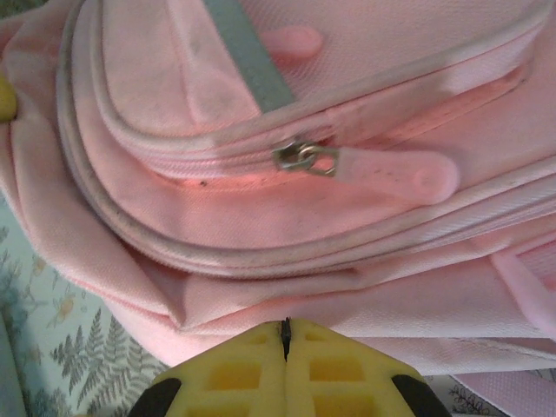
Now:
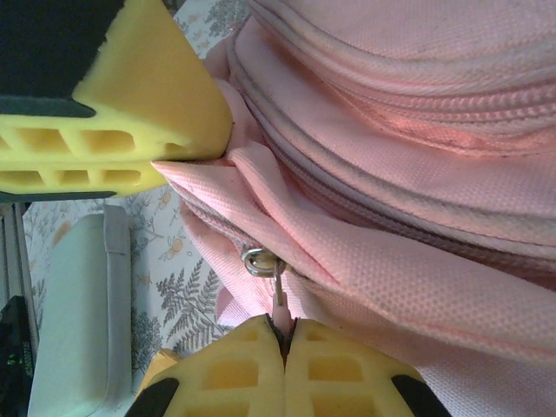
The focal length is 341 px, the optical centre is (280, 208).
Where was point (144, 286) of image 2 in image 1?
[34, 361]
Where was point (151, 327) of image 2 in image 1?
[54, 402]
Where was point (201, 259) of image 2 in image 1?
[99, 309]
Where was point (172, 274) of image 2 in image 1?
[67, 336]
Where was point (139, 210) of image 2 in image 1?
[8, 284]
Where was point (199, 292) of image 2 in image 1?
[104, 343]
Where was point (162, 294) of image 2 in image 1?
[59, 361]
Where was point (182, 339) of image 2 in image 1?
[95, 397]
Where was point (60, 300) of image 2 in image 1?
out of view
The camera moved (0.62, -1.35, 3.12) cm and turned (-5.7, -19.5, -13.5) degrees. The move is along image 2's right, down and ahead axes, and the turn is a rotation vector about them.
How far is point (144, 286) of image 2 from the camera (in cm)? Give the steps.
In image 1: (34, 361)
Lens distortion: small
Without the rotation = (34, 361) rotated by (5.7, 19.5, 13.5) degrees = (165, 264)
Disparity in y = 264 − 286 = -22 px
Pixels from centre = 264 − 208 = 56 px
Depth = (focal length × move down − pixels from centre × move ahead) / disparity = (341 × (-1.35) − 56 × 3.12) / (-22) = (-460.35 − 174.72) / (-22) = -635.07 / (-22) = 28.9 cm
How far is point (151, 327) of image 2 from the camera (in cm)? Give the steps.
In image 1: (54, 402)
Lens distortion: small
Without the rotation = (54, 402) rotated by (5.7, 19.5, 13.5) degrees = (173, 300)
Disparity in y = 300 − 327 = -27 px
Pixels from centre = 300 − 208 = 92 px
Depth = (focal length × move down − pixels from centre × move ahead) / disparity = (341 × (-1.35) − 92 × 3.12) / (-27) = (-460.35 − 287.04) / (-27) = -747.39 / (-27) = 27.7 cm
